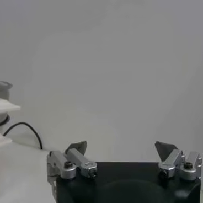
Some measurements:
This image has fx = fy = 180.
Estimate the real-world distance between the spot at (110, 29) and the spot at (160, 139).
35.9 cm.
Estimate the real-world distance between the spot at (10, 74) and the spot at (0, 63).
5.6 cm.
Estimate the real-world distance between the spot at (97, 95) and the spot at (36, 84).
22.4 cm.
